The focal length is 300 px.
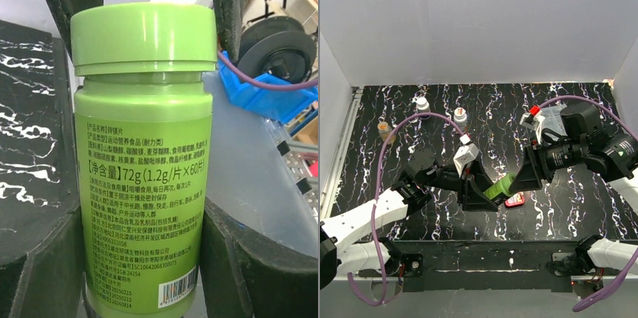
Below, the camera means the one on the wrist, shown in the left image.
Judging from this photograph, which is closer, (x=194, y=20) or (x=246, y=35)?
(x=194, y=20)

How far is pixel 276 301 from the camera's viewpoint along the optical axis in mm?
55

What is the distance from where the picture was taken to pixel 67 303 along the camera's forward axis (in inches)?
3.95

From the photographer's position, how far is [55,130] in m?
0.47

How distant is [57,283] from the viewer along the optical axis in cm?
9.0

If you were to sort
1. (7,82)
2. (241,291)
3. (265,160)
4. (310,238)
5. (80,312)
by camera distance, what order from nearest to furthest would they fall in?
(241,291)
(80,312)
(7,82)
(310,238)
(265,160)

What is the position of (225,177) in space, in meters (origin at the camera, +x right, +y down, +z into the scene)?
(0.131, 0.037, 0.599)

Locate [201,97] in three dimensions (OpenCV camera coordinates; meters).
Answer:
(0.013, -0.019, 0.093)

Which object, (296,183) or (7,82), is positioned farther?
(296,183)

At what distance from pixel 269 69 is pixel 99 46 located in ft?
2.48

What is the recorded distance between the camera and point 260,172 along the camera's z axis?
66.6 centimetres

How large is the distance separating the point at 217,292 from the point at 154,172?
44 millimetres

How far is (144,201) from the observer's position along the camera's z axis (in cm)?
9.5

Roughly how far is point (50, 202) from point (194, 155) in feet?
1.13

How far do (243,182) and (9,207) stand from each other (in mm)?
435

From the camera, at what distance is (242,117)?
765 mm

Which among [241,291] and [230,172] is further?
[230,172]

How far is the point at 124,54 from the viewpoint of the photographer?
3.14 inches

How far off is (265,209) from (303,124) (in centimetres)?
175.0

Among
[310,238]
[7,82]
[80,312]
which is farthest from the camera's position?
[310,238]

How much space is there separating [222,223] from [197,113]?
0.04m

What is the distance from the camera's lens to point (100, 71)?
8.3 cm

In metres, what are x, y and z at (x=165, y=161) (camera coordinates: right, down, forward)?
(0.002, 0.001, 0.091)
